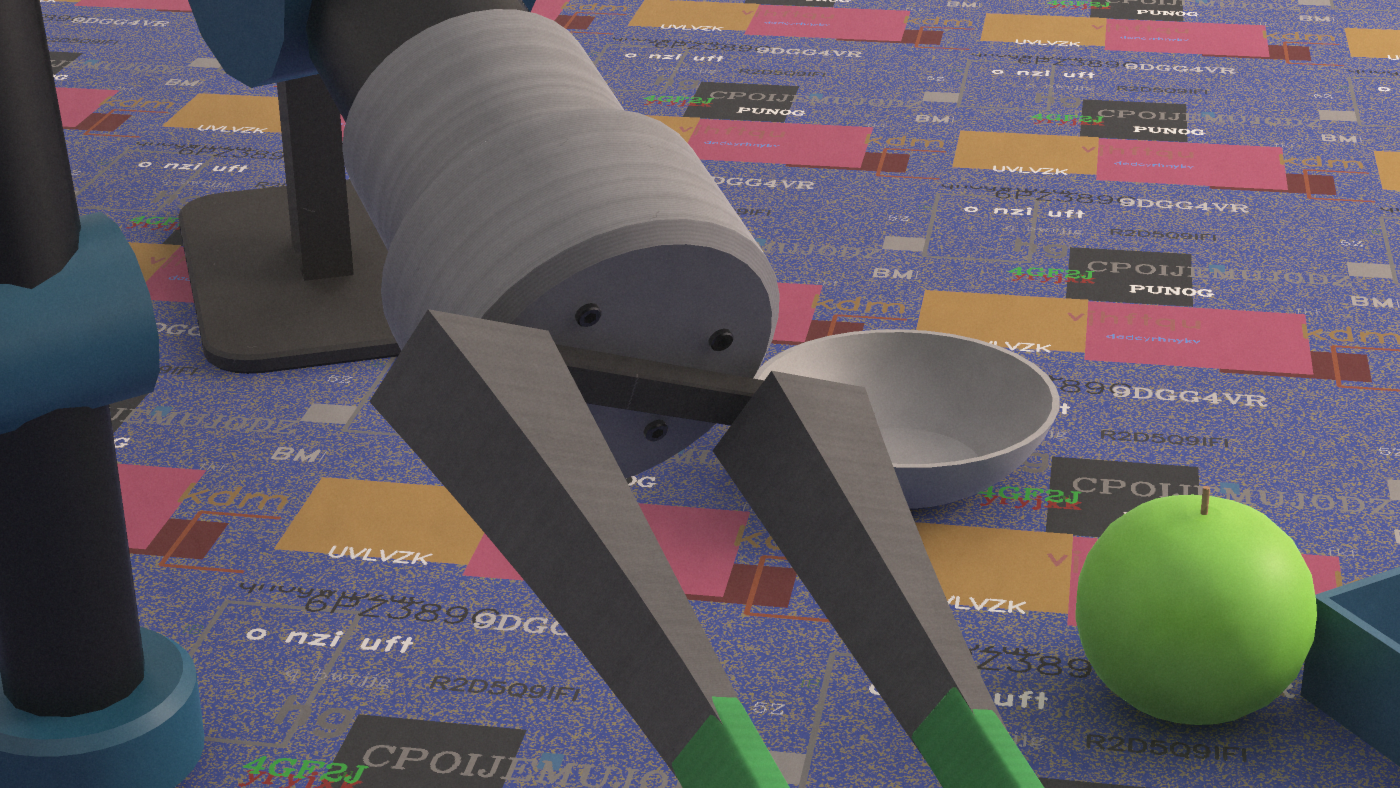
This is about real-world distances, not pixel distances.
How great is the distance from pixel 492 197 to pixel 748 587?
490mm

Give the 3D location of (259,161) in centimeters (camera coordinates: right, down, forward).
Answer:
(-25.5, -13.5, 134.6)

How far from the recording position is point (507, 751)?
0.815 metres

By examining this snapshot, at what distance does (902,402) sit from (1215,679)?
0.900ft

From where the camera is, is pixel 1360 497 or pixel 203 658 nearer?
pixel 203 658

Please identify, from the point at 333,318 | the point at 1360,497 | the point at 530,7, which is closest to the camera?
the point at 530,7

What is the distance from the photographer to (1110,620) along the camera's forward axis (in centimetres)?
79.9

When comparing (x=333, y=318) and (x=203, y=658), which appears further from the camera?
(x=333, y=318)

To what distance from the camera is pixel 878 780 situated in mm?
797

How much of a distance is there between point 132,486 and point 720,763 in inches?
26.44

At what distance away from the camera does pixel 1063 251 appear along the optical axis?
1.213 m

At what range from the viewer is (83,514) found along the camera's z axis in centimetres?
74.8

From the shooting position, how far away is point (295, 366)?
1093 mm

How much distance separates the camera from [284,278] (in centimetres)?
116.7

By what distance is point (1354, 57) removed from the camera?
1495mm

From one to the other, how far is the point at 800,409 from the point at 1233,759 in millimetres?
404

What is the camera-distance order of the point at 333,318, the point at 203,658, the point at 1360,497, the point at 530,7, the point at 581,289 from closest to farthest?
the point at 581,289
the point at 530,7
the point at 203,658
the point at 1360,497
the point at 333,318

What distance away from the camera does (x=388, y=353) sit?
1102mm

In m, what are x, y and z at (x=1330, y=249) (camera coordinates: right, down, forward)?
(0.329, -0.075, 1.211)

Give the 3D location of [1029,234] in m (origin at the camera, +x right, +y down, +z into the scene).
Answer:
(0.175, -0.085, 1.234)

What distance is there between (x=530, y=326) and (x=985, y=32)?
116.4cm

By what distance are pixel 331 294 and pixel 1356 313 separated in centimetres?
50.4
